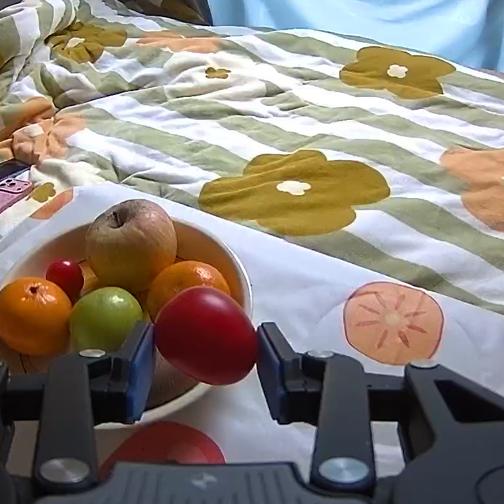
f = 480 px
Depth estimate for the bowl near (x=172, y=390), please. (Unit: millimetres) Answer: 279 millimetres
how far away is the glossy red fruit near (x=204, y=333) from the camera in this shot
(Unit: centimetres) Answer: 13.3 centimetres
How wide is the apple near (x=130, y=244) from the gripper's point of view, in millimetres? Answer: 70 millimetres
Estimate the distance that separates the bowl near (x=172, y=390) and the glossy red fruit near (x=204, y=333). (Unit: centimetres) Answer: 16.4 centimetres
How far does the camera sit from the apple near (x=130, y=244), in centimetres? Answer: 33.8 centimetres
